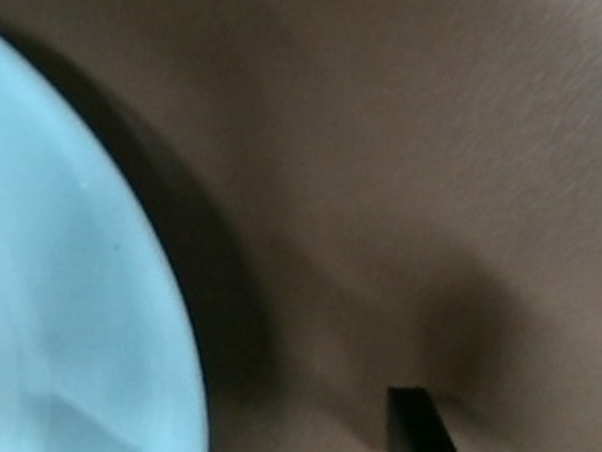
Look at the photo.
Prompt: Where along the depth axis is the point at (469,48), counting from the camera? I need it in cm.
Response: The camera is 13.8 centimeters from the point at (469,48).

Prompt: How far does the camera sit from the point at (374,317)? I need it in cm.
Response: I'd estimate 15.6 centimeters.

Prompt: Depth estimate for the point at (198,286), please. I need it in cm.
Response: About 15.7 centimeters from the camera.

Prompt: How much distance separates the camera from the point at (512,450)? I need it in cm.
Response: It's 16.2 centimeters away.

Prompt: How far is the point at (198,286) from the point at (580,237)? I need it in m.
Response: The distance is about 0.071 meters.

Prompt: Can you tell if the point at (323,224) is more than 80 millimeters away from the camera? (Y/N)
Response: Y

